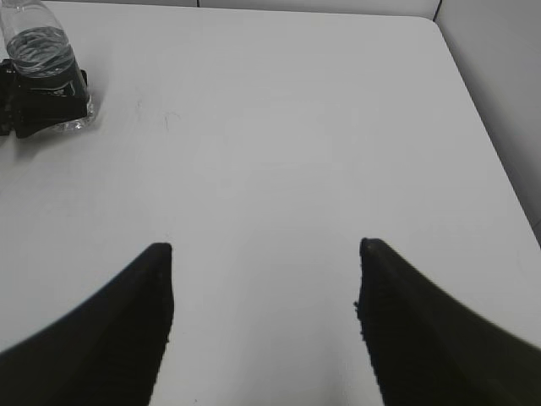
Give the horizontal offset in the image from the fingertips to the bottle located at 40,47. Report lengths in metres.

Estimate: 0.217 metres left.

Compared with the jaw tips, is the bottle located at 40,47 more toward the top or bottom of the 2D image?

The bottle located at 40,47 is nearer the top of the 2D image than the jaw tips.

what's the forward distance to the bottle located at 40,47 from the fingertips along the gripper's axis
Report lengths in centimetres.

It's 33.6 centimetres.

